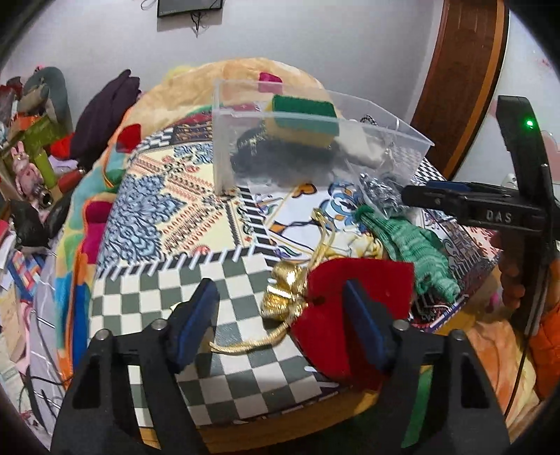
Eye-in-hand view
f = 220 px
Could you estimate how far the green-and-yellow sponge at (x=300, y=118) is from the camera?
Somewhere near 15.3 centimeters.
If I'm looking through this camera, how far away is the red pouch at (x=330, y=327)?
It's 9.7 centimeters away.
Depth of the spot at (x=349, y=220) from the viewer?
Somewhere near 19.0 centimeters.
